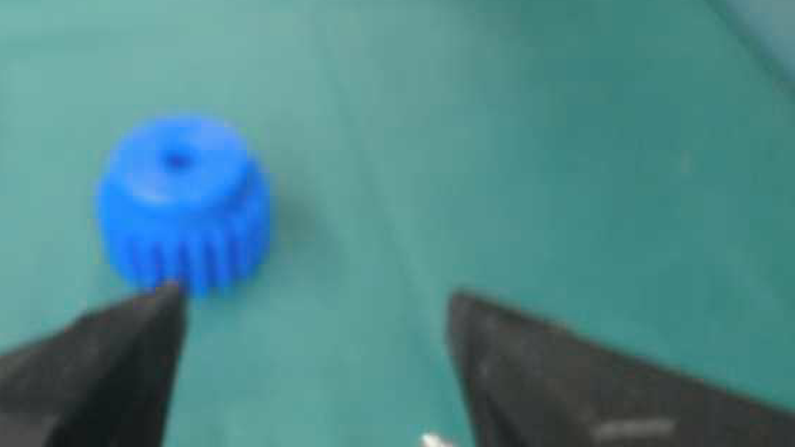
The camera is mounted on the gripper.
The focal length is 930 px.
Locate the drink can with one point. Not in view.
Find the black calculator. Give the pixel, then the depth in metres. Not found.
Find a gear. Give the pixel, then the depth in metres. (183, 202), 0.329 metres
